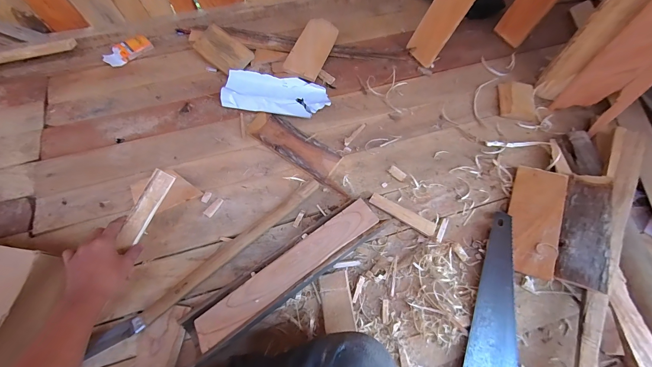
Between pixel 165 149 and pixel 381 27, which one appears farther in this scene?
pixel 381 27

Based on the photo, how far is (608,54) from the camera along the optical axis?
0.641 meters

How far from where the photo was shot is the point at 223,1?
2.727 feet

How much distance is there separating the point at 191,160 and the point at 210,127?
0.314 ft

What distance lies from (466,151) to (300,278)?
50.1cm

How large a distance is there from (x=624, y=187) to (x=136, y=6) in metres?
1.275

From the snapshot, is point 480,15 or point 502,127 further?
point 480,15

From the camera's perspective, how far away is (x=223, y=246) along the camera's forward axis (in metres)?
0.596

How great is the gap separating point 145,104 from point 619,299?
1.120 meters

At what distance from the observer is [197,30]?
79.2 cm

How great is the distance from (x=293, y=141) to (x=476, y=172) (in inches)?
17.27

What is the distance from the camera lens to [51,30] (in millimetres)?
757

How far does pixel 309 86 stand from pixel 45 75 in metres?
0.707

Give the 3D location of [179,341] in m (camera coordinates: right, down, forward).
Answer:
(-0.271, 0.292, 0.522)

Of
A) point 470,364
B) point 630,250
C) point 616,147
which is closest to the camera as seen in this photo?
point 470,364

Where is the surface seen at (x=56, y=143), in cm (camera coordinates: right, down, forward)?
(-65.4, -9.8, 68.1)

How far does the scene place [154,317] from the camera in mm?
528

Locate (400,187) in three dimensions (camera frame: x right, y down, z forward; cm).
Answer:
(17.2, 0.9, 65.3)

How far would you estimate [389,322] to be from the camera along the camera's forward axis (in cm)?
53.6

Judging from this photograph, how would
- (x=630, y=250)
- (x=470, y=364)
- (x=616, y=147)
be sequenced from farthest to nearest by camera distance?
(x=616, y=147) → (x=630, y=250) → (x=470, y=364)

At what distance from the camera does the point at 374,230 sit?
22.00 inches

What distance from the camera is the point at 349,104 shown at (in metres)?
0.752

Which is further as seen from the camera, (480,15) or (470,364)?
(480,15)
